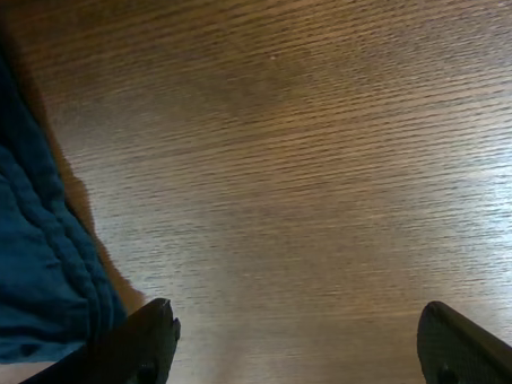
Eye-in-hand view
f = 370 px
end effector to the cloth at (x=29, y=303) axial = 9.2 cm
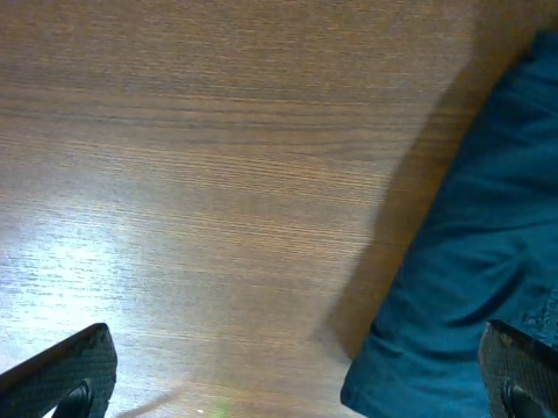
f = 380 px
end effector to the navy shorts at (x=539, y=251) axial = 13.5 cm
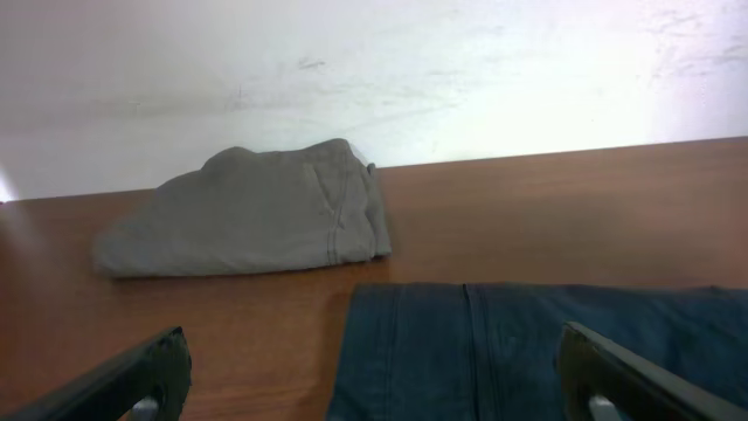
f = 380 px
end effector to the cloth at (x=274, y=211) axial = 34.4 cm
